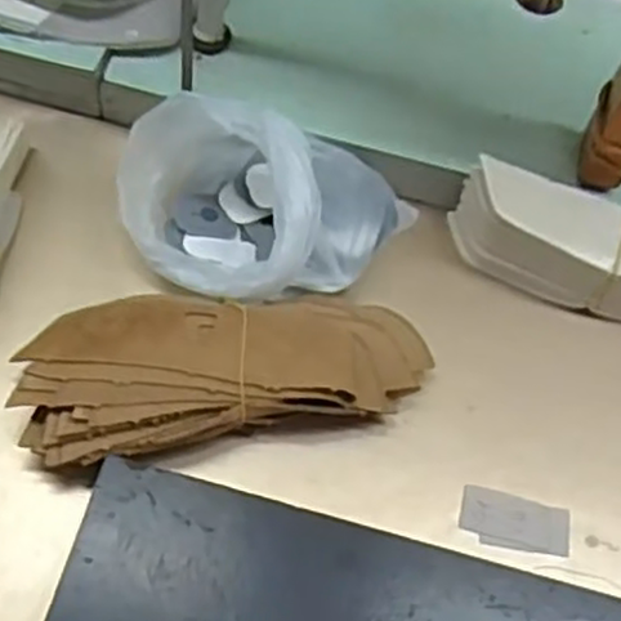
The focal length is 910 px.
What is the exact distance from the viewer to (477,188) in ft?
1.830

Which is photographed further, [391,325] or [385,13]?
[385,13]

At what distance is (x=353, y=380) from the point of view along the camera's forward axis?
484mm

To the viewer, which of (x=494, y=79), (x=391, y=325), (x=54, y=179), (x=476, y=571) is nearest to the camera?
(x=476, y=571)

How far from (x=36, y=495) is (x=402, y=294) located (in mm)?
244

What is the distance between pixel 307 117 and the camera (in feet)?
1.921

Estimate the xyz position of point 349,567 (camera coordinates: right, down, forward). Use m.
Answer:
(0.019, 0.124, 0.432)

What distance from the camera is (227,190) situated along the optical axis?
0.568 metres

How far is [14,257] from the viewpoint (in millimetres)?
529

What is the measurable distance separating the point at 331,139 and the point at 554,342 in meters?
0.180

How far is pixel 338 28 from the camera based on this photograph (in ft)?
2.083

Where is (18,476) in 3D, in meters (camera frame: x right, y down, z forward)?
(-0.153, 0.086, 0.458)

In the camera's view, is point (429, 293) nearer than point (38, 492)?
No

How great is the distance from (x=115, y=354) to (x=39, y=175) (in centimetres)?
16.0

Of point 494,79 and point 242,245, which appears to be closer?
point 242,245

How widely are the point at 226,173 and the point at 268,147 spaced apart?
0.070m

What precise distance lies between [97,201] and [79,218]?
1.8 centimetres

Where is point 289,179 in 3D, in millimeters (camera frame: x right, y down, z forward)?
(-13, -68, 501)

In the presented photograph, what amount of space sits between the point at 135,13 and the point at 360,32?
0.148 m

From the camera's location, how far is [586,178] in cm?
57.7

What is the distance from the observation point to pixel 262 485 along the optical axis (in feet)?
1.552

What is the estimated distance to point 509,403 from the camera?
52.4cm

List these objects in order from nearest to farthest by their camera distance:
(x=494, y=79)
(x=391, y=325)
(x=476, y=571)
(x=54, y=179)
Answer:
(x=476, y=571) → (x=391, y=325) → (x=54, y=179) → (x=494, y=79)
